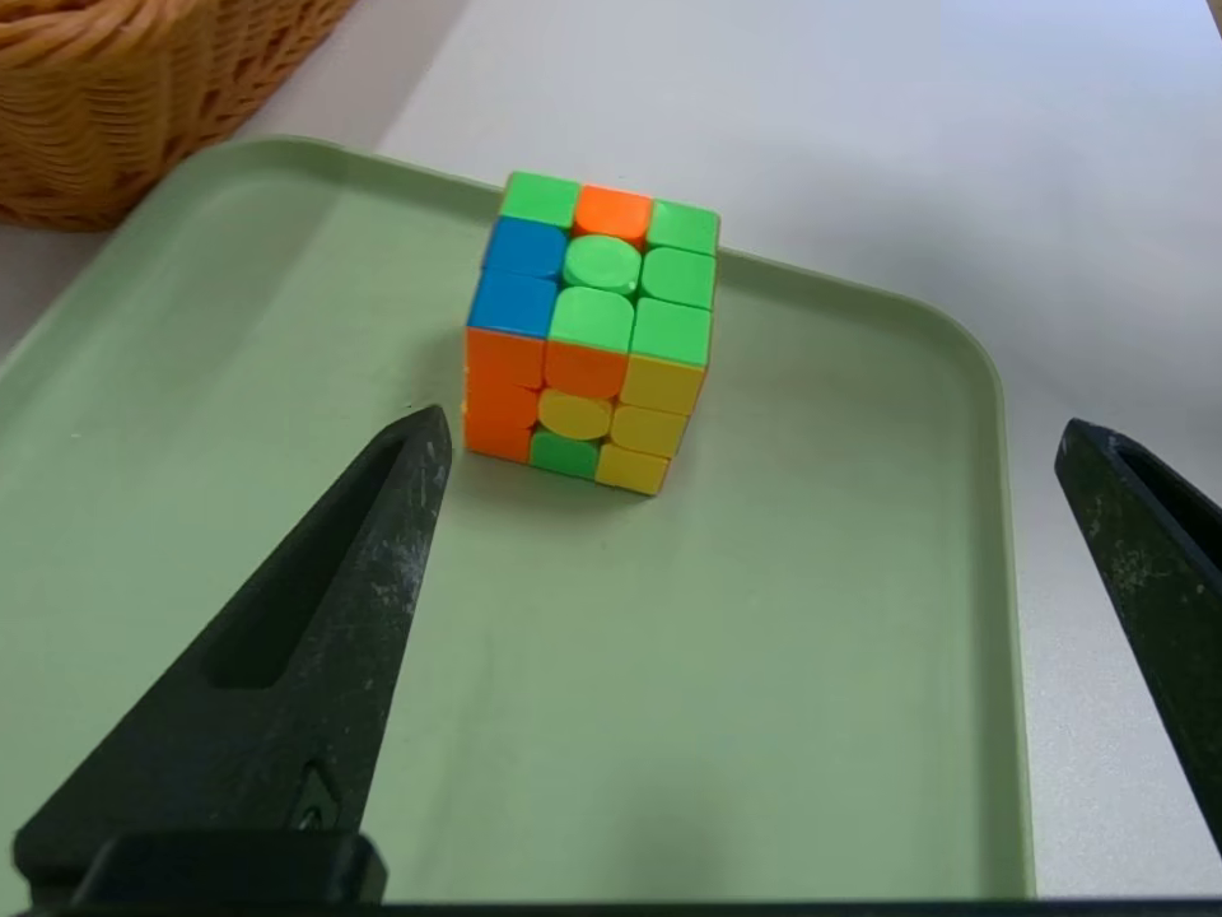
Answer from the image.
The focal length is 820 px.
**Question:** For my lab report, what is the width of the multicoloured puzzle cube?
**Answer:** 0.055 meters

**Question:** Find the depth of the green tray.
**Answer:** 0.201 meters

